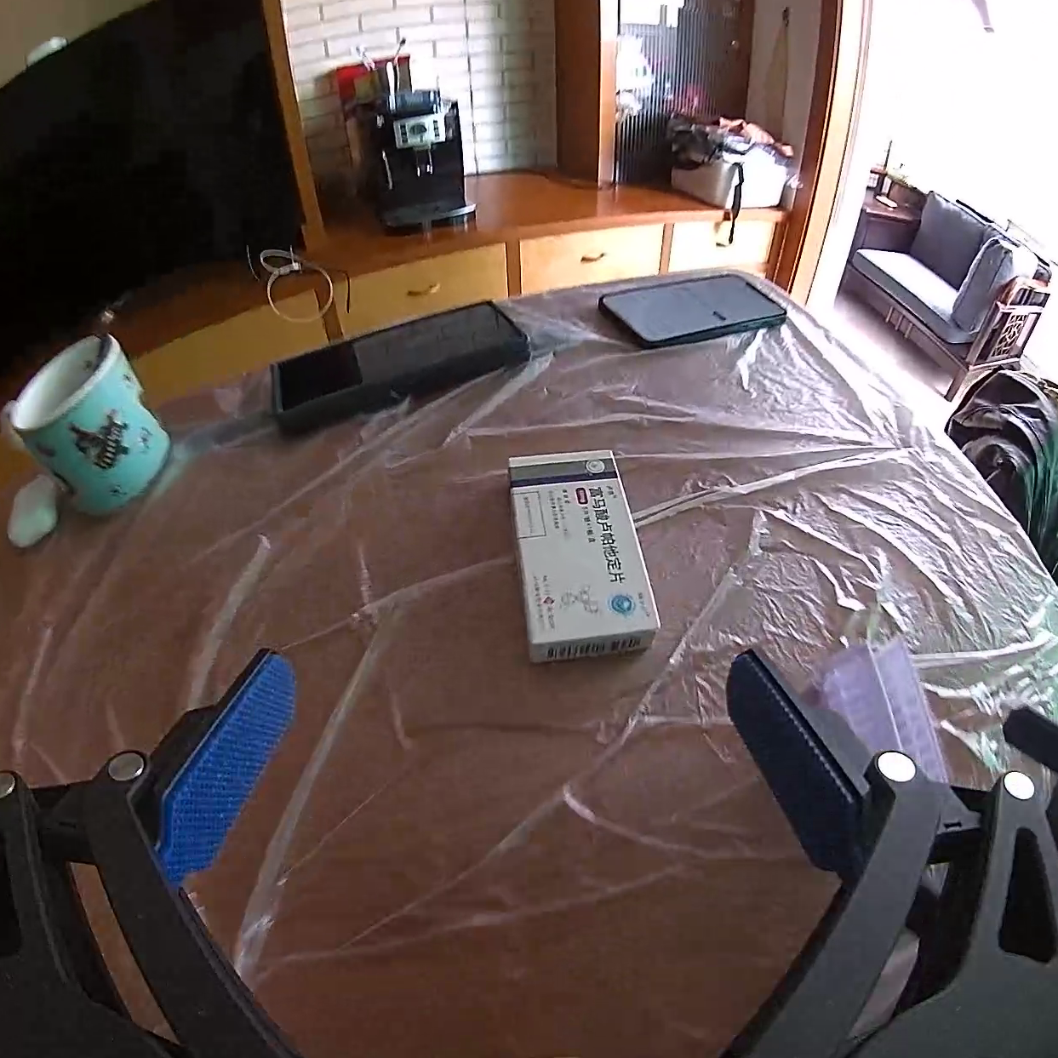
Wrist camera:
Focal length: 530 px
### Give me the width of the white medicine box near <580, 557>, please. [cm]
5.0 cm.

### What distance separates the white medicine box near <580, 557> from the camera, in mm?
206 mm.

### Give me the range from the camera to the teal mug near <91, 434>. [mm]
214 mm.

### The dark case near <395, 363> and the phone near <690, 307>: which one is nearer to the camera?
The dark case.

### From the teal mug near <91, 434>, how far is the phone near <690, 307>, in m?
0.393 m.

